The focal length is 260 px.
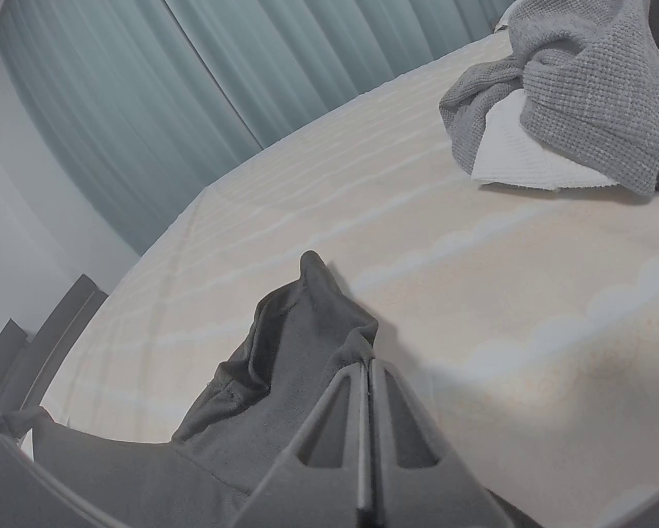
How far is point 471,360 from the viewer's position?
0.349ft

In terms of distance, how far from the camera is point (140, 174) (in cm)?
156.8

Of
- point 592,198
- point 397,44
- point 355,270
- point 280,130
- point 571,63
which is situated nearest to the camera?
point 571,63

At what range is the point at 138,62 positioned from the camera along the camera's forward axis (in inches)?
41.25

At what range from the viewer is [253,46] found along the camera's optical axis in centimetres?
99.1

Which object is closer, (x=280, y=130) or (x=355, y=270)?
(x=355, y=270)

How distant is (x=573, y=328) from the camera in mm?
84

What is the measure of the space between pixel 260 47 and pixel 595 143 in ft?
4.577

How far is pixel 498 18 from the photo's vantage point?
787mm

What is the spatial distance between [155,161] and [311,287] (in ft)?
6.078

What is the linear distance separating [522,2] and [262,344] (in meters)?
0.332

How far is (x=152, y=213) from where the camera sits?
1.807 meters

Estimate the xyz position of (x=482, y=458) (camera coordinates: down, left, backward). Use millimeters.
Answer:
(75, -54, -79)

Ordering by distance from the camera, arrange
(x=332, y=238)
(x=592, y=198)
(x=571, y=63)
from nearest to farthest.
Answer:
(x=571, y=63)
(x=592, y=198)
(x=332, y=238)

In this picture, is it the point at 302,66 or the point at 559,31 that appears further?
the point at 302,66

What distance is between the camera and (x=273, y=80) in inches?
43.40

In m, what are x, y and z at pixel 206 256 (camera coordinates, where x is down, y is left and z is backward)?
(-0.009, 0.201, -0.421)

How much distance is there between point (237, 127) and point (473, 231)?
1465mm

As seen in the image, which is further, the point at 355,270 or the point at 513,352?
the point at 355,270

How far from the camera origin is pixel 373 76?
3.433 ft

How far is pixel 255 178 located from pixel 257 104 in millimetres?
803

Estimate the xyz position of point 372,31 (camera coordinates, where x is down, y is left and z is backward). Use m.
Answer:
(-1.035, -0.168, -0.907)

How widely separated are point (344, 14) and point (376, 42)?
0.199 meters
